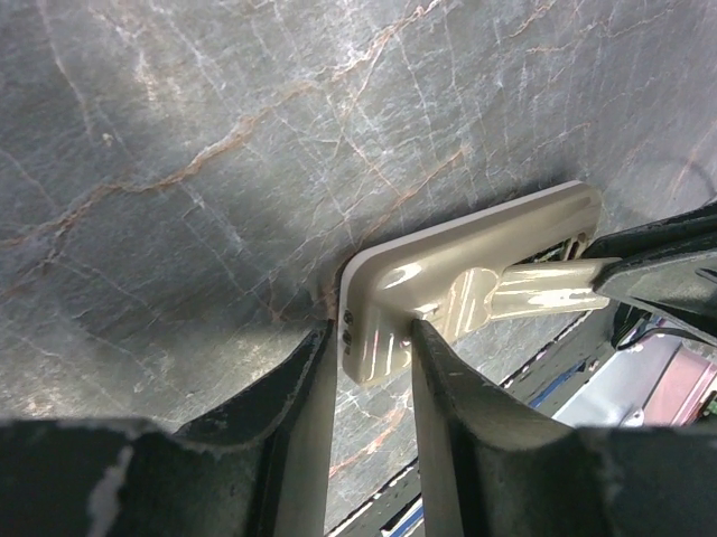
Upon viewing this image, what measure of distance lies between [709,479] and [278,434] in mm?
53

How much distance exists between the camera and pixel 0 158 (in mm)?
81

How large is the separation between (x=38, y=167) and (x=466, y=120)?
11.4 cm

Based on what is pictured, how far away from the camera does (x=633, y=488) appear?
0.030 m

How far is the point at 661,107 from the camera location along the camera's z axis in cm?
24.4

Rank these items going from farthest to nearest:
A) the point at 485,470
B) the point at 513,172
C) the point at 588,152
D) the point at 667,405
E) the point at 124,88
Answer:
1. the point at 667,405
2. the point at 588,152
3. the point at 513,172
4. the point at 124,88
5. the point at 485,470

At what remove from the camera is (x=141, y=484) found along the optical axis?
0.033m

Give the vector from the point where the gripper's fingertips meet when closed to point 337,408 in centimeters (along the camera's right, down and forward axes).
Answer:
(-1.2, 3.4, 3.5)

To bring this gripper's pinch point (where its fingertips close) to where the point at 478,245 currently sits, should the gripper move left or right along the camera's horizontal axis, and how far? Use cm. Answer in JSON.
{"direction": "right", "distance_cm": 3.5}

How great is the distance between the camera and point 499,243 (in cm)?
16.4

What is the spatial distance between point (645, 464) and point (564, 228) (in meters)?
0.170

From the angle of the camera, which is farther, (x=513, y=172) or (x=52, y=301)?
(x=513, y=172)

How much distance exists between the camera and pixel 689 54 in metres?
0.235

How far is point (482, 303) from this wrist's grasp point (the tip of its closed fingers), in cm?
4.4

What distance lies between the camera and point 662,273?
6.90 inches

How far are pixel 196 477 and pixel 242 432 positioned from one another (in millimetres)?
30

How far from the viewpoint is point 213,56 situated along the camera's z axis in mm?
94

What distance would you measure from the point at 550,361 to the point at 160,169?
1.002 feet

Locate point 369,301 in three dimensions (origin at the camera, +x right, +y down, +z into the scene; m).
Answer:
(0.003, 0.009, 0.139)

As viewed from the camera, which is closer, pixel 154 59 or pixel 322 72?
pixel 154 59

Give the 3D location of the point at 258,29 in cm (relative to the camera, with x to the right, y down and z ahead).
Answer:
(-2.0, -4.7, 9.6)

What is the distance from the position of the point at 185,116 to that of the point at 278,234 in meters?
0.038

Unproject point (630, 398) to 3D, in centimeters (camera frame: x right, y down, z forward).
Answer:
(38.6, 18.5, 66.6)

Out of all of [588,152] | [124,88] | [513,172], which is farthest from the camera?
[588,152]

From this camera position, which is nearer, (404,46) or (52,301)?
(52,301)

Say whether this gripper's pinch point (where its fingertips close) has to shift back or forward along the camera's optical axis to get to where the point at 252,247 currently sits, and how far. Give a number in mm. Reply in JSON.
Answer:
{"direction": "back", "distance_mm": 27}

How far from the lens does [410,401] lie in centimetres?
22.0
